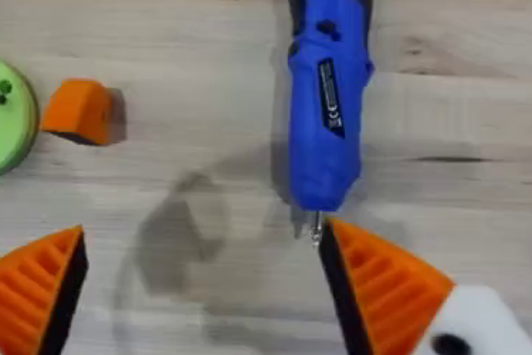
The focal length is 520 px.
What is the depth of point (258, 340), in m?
0.375
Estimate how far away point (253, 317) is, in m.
0.374
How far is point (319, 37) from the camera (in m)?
0.328
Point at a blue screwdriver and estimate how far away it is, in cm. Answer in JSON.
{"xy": [329, 61], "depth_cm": 32.6}
